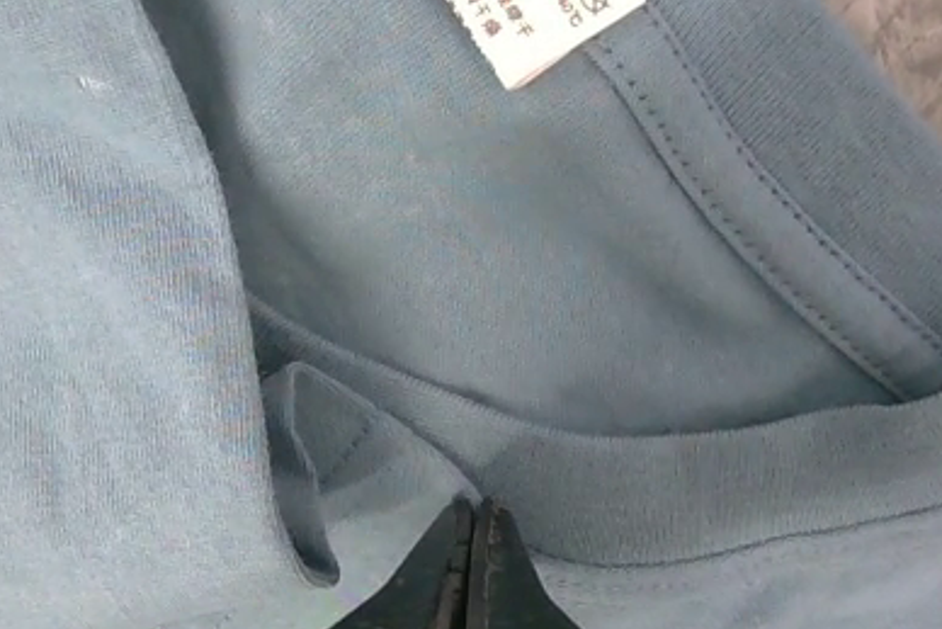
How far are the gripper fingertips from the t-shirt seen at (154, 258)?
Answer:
The gap is 6.2 cm.
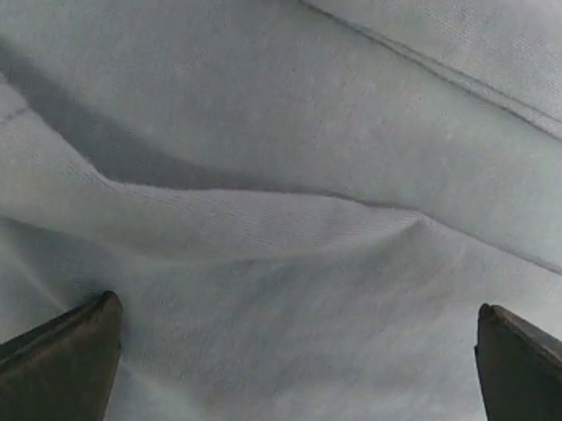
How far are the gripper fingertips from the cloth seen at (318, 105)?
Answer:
The gap is 5.1 cm.
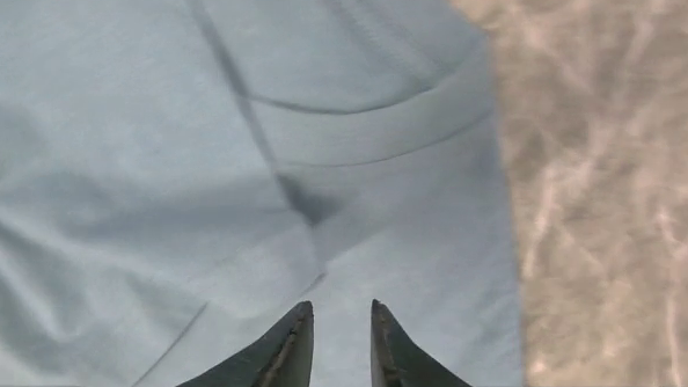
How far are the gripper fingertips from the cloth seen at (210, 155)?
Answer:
The gap is 9.7 cm.
